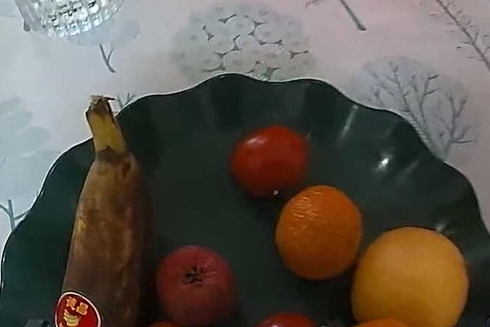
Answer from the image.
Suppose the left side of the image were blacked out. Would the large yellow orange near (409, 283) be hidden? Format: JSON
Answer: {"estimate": "no"}
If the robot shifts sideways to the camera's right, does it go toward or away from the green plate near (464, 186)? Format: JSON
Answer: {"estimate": "toward"}
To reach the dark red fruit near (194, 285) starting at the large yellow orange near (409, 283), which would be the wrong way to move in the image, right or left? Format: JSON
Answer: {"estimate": "right"}
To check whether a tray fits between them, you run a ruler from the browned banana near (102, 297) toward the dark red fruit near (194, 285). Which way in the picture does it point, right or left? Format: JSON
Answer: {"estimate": "right"}
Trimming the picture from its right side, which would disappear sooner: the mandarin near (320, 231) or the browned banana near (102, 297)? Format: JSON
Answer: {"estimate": "the mandarin"}
